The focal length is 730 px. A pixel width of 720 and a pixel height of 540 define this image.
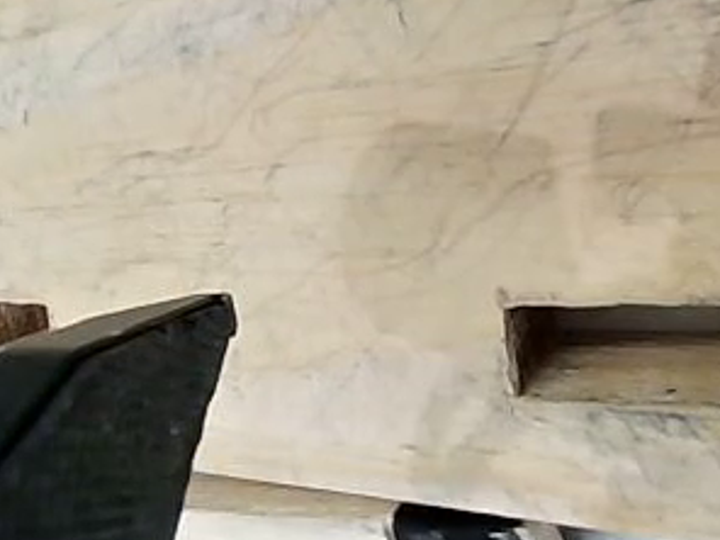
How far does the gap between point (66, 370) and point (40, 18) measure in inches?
4.16

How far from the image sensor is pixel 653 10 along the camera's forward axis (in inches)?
3.65

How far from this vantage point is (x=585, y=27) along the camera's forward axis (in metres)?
0.098

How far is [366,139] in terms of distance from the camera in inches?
4.71

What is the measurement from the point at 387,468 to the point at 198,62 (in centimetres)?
7.7

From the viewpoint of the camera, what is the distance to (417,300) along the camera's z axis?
0.118m

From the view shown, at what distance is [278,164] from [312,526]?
63 mm

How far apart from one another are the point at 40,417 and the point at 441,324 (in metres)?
0.062

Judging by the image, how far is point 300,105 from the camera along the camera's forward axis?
12.6 centimetres

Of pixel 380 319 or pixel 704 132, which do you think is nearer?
pixel 704 132

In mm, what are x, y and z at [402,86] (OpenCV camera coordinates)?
(7, -28, 115)

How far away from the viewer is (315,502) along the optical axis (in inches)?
5.29

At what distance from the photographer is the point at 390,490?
0.125 m

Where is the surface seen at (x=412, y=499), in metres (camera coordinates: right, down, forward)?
(0.009, 0.039, 0.123)

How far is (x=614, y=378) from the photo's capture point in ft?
0.345

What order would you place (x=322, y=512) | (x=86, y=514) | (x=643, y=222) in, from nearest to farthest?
(x=86, y=514) → (x=643, y=222) → (x=322, y=512)

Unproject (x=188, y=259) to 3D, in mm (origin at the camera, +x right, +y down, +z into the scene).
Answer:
(-30, -2, 143)

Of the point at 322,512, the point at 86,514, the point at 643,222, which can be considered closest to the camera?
the point at 86,514

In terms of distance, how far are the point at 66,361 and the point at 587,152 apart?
0.224 feet

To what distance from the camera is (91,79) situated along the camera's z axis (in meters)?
0.151

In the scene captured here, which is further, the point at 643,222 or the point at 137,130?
the point at 137,130

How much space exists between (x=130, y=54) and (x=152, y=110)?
0.011 meters

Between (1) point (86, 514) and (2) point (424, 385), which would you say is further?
(2) point (424, 385)
